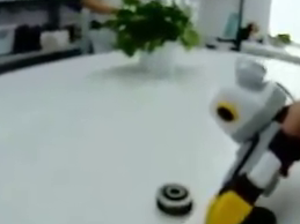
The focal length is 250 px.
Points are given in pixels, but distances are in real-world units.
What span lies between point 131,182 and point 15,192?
0.162 m

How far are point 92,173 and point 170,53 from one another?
67.3 cm

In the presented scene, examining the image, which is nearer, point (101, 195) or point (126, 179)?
point (101, 195)

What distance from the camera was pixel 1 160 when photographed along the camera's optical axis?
0.351 metres

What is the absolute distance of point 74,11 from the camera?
2.832m

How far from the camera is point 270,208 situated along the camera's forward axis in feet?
0.868

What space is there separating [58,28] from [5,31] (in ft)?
2.793

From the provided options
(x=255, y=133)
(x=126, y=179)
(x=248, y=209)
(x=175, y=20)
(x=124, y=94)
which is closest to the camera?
(x=248, y=209)

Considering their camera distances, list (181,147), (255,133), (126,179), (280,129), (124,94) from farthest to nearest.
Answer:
1. (124,94)
2. (181,147)
3. (126,179)
4. (255,133)
5. (280,129)

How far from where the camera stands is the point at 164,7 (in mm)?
842

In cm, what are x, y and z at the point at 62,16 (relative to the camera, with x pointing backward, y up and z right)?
(-272.8, 118.1, -107.6)

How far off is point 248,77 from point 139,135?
0.249 meters

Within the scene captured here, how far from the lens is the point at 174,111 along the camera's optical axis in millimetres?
564

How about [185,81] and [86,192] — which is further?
[185,81]

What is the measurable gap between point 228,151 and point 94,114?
29.6 cm

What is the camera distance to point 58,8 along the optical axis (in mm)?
2649

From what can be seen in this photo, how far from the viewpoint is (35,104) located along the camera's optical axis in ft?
1.967

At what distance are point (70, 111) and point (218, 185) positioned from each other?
381 millimetres

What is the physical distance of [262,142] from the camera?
226mm

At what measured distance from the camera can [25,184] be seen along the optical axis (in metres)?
0.302

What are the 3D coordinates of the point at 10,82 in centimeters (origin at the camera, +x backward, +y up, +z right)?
(-84.8, 12.7, -53.9)

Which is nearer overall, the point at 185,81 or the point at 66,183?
the point at 66,183

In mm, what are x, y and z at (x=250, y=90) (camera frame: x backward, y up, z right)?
(-245, 24, 105)
